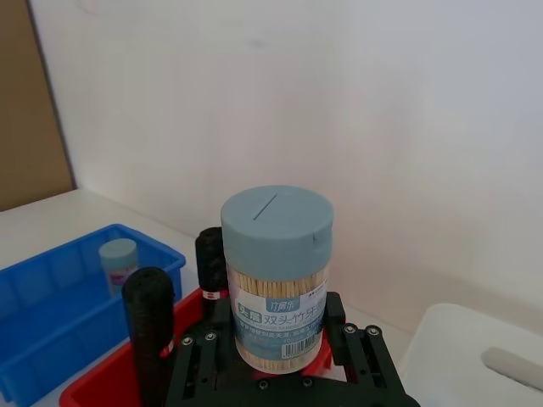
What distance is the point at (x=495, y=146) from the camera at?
324 mm
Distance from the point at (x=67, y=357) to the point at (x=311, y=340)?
343 mm
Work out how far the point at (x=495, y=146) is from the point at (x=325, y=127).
184 mm
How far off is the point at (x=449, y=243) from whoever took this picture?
382 mm
